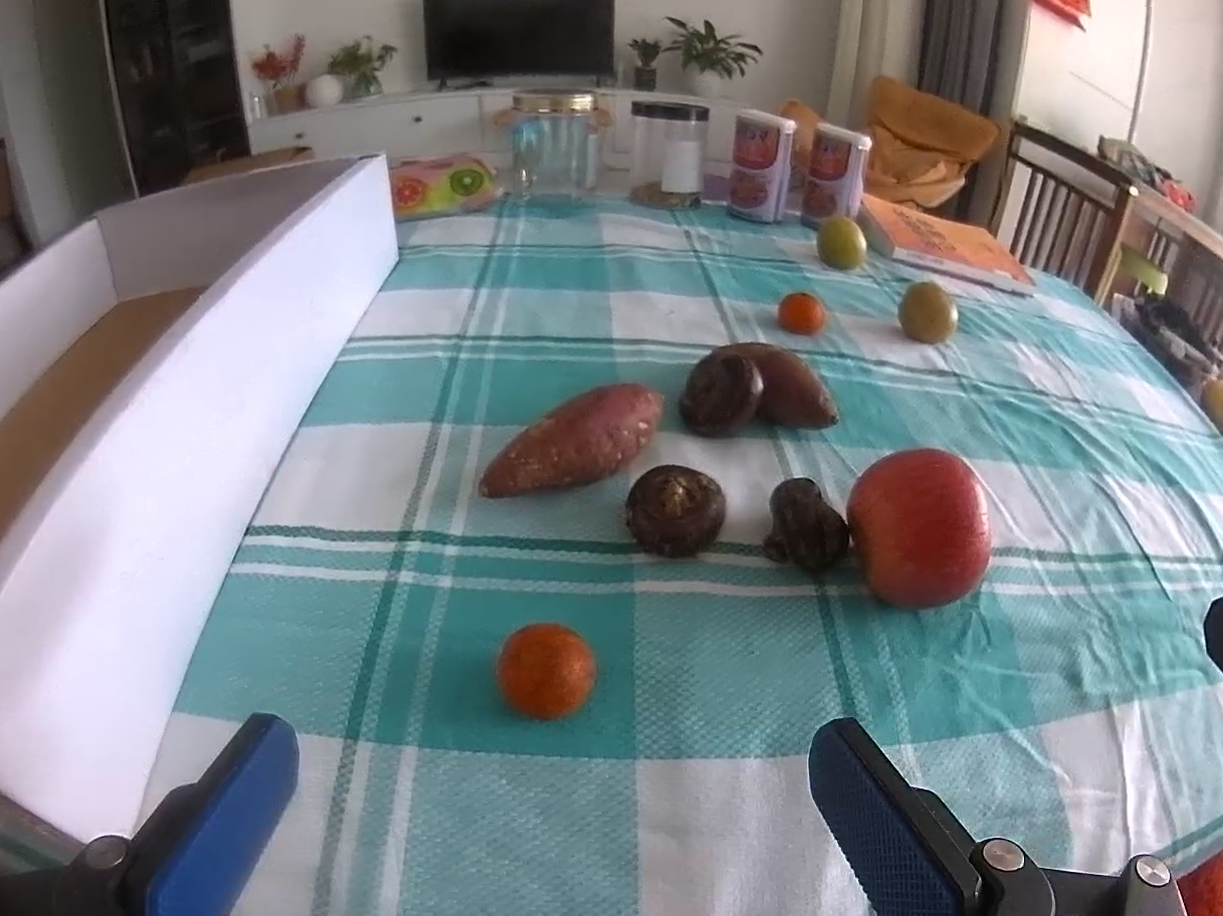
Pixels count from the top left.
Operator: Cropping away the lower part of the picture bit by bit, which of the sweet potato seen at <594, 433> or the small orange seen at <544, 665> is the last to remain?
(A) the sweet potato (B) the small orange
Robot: A
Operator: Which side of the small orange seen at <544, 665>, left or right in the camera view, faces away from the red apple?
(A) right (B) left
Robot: B
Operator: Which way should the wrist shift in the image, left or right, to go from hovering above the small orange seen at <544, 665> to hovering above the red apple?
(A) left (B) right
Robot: B
